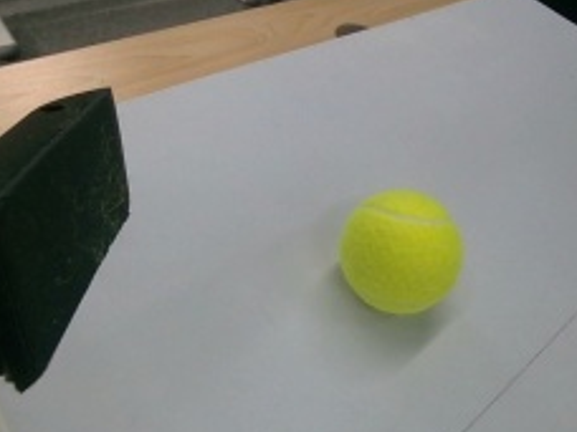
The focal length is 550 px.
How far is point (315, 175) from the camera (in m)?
0.376
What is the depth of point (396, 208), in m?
0.283
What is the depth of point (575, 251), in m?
0.376
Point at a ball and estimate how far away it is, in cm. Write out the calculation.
Position in the image: (401, 248)
Edges: (340, 252), (464, 252)
Size in the image = 464 − 340 = 124 px
True size ≈ 6.5 cm
Distance = focal length × true size ÷ size in the image = 550 × 6.5 ÷ 124 = 28.8 cm
